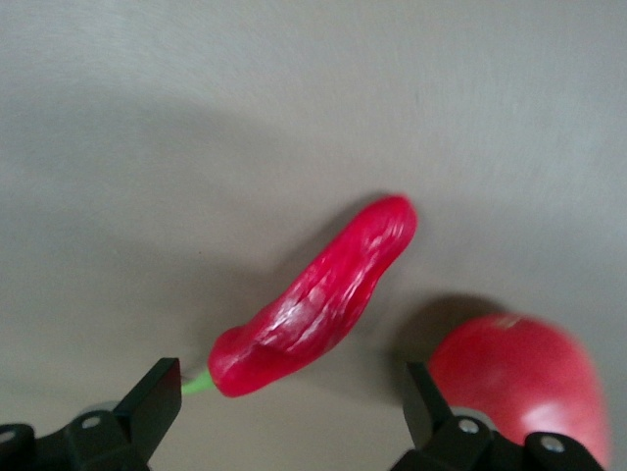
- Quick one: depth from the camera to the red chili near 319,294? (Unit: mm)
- From the viewpoint of this photo, the red chili near 319,294 is 182 mm away.
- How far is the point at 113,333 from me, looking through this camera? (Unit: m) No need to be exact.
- Seen from the camera, the point at 113,333 lies at a depth of 0.22 m.
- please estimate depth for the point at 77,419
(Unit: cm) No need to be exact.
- In camera coordinates, the point at 77,419 has a depth of 10 cm.
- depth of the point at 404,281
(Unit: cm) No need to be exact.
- Relative to the camera, the point at 404,281 sits at a depth of 21 cm.
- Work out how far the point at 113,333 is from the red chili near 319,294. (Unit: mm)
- The red chili near 319,294 lies at a distance from the point at 113,333 of about 132 mm.
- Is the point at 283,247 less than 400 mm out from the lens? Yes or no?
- Yes.
